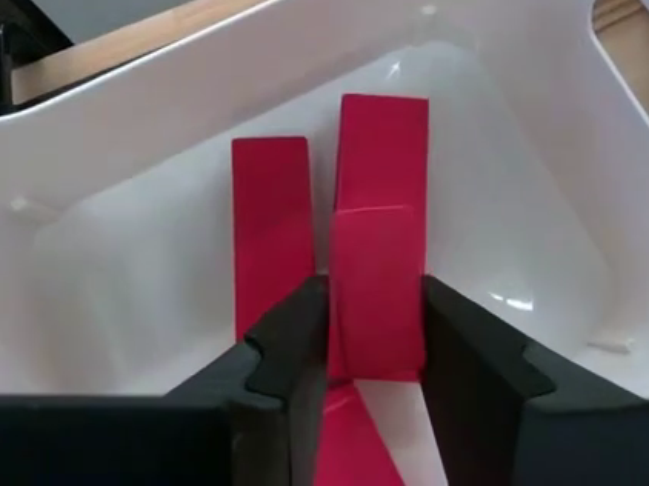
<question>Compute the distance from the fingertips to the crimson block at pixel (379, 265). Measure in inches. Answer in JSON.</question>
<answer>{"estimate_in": 0.5}</answer>
